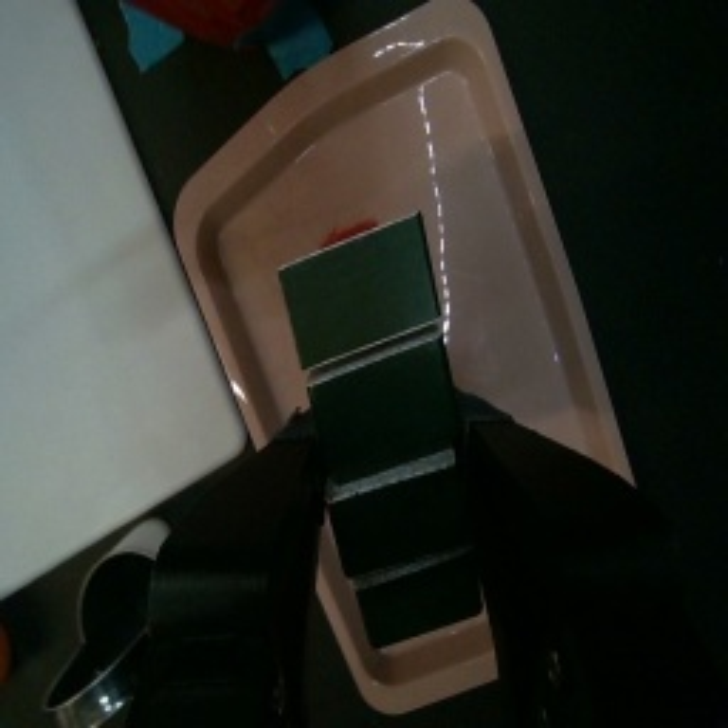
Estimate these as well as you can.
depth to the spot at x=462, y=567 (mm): 112
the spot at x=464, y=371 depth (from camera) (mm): 215
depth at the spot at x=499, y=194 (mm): 205
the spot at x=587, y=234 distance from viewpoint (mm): 205
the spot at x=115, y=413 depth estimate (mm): 225
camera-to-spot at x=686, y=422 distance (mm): 213
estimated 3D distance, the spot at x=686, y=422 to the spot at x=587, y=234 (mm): 85
